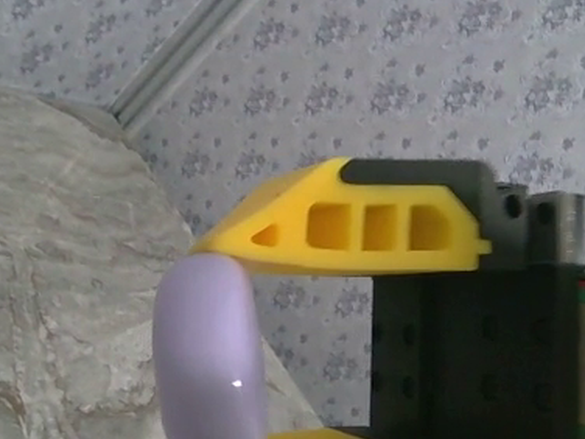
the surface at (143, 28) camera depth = 31.6 inches
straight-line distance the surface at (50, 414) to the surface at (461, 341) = 13.9 inches
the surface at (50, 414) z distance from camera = 16.8 inches
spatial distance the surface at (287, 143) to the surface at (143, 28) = 9.5 inches
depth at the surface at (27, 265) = 20.2 inches
